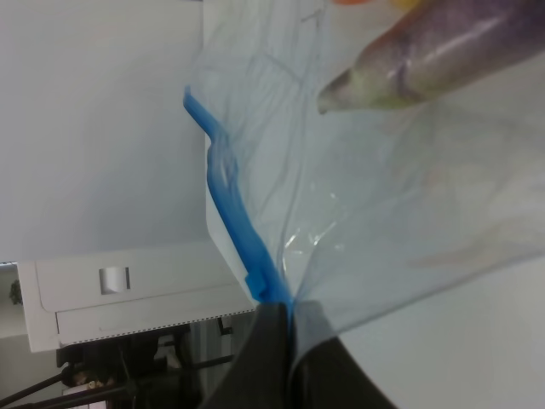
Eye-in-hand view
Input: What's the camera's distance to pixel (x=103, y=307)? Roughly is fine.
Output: About 123 cm from the camera.
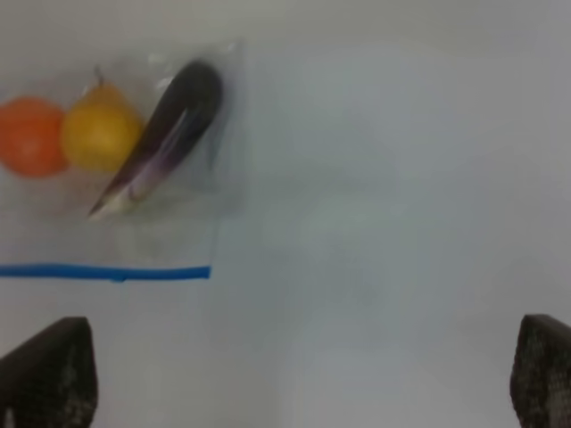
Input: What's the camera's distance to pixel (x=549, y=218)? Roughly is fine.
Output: About 36 cm from the camera.
